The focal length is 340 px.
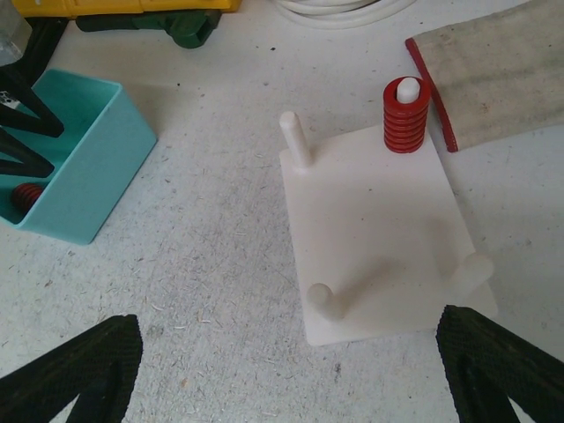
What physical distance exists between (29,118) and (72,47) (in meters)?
0.236

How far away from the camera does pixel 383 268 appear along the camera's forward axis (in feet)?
0.768

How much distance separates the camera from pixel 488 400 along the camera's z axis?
7.8 cm

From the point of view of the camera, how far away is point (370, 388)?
218mm

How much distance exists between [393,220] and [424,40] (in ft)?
0.593

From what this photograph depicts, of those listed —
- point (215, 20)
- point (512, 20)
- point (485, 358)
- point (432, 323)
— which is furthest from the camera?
point (215, 20)

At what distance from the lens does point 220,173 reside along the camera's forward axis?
1.044 ft

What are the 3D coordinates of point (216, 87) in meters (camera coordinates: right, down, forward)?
(-0.068, -0.131, 0.367)

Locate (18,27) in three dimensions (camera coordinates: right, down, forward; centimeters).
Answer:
(-16.4, -11.4, 21.3)

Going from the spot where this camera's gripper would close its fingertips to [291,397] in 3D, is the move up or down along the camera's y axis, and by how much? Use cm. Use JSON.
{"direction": "down", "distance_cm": 9.2}

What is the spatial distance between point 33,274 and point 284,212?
0.249 meters

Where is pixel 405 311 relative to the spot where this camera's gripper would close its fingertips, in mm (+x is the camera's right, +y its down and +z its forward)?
(81, 32, 124)

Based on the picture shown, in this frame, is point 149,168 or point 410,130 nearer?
point 410,130

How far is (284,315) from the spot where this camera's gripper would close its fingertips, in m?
0.161

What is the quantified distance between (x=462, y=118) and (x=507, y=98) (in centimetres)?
3.6

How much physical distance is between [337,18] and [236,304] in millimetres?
299

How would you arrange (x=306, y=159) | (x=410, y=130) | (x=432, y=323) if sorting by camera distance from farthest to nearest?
(x=306, y=159)
(x=410, y=130)
(x=432, y=323)

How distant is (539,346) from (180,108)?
1.195 ft

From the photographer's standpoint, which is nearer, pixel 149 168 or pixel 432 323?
pixel 432 323

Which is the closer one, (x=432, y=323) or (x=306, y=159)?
(x=432, y=323)

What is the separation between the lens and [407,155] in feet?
0.871

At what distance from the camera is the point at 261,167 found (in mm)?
309

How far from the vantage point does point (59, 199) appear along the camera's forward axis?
27.9 cm

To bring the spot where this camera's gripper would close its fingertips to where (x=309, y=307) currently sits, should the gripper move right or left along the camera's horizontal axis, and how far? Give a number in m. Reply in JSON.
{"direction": "right", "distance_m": 0.020}

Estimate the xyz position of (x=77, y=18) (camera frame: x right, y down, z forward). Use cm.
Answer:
(-27.7, -26.4, 46.6)

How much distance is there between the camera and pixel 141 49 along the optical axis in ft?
1.408

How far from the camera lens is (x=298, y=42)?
36.5 cm
